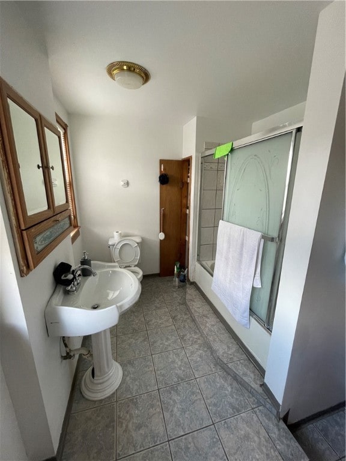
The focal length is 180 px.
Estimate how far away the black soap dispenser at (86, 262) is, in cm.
152.8
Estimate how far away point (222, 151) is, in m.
1.82
